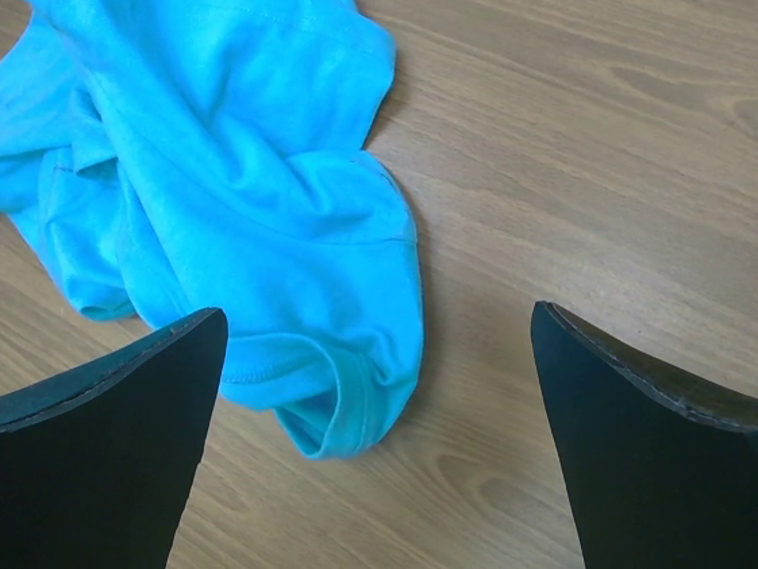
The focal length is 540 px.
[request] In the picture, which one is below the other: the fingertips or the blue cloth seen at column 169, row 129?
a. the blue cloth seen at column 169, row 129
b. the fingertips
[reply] b.
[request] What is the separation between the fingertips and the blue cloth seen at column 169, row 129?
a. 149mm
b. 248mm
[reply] a.
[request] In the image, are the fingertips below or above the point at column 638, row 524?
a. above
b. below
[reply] a.
